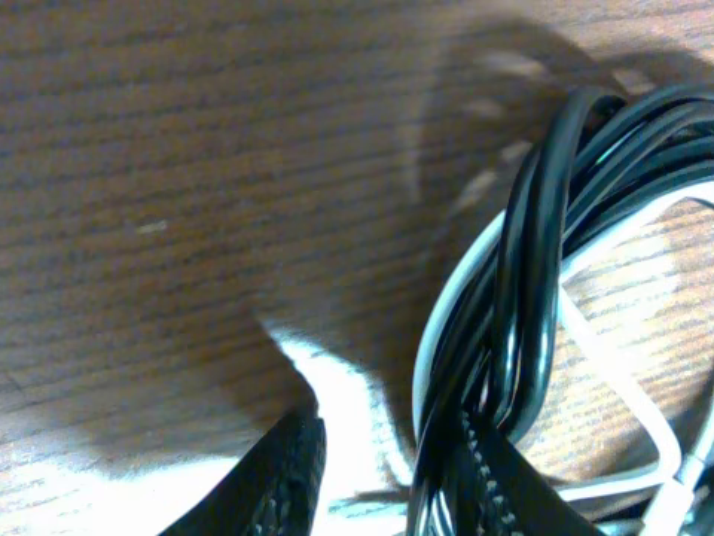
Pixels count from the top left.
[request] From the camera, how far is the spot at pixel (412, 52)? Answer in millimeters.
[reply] Its depth is about 75 mm.
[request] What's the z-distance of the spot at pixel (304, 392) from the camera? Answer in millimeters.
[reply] About 93 mm.
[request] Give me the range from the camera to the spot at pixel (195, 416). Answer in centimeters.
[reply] 9 cm or so.
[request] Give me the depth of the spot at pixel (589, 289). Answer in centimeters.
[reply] Looks like 10 cm.
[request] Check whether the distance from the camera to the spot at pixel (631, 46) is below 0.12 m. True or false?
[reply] true
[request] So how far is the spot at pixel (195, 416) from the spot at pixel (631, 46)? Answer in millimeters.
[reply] They're about 103 mm apart.
